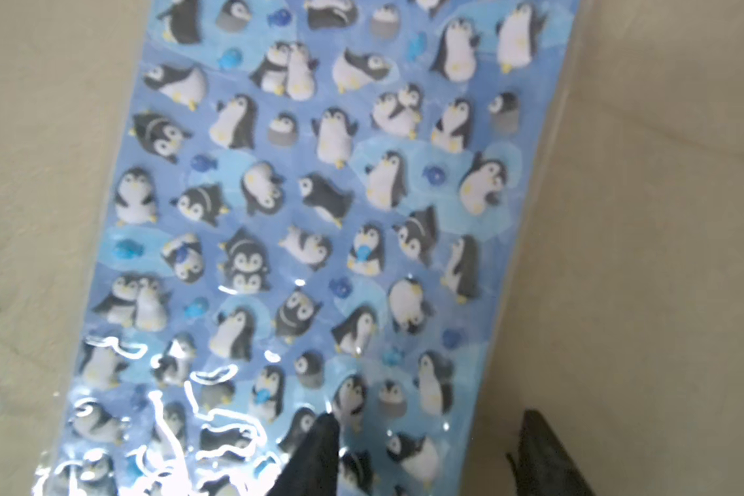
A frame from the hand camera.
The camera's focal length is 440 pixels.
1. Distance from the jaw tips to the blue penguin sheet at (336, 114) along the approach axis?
34 millimeters
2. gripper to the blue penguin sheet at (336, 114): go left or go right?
left
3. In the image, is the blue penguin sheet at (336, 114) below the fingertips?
no
